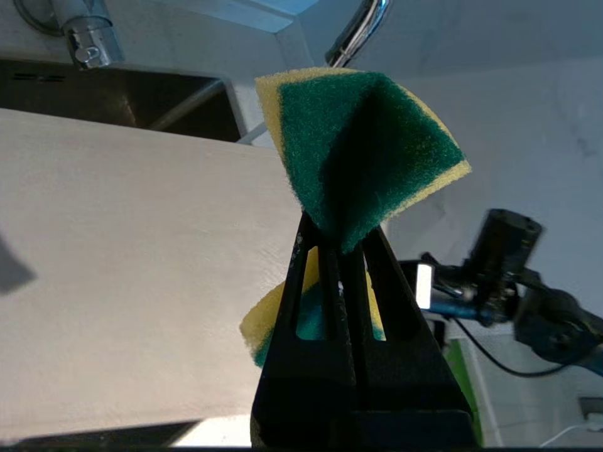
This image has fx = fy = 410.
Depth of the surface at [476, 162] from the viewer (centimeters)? 55.5
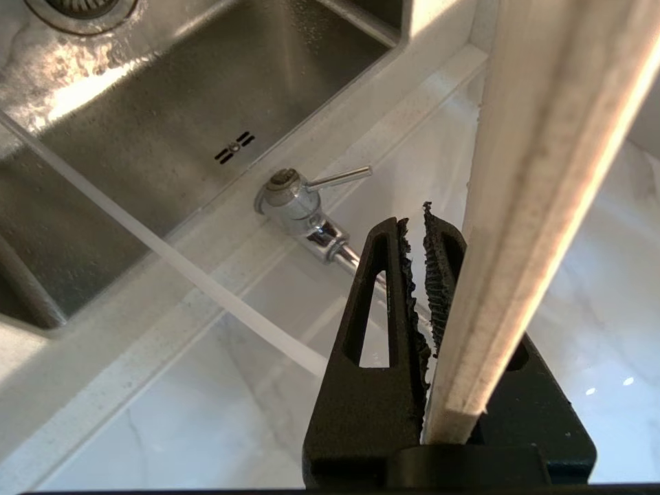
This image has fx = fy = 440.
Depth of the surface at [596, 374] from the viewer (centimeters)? 50.1
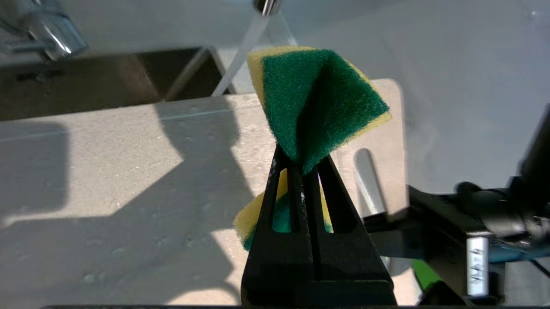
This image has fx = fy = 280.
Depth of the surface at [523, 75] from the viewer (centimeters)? 33.0
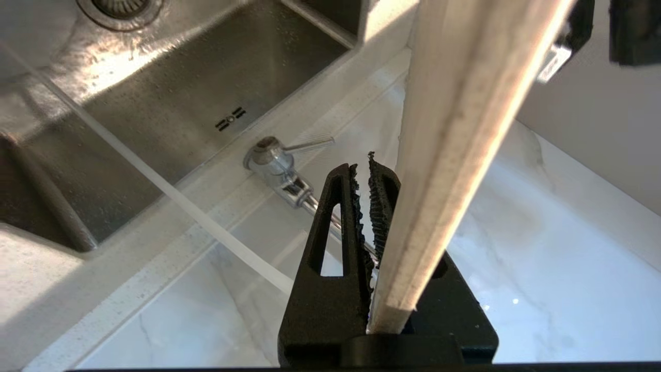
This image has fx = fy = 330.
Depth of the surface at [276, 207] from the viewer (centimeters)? 59.7
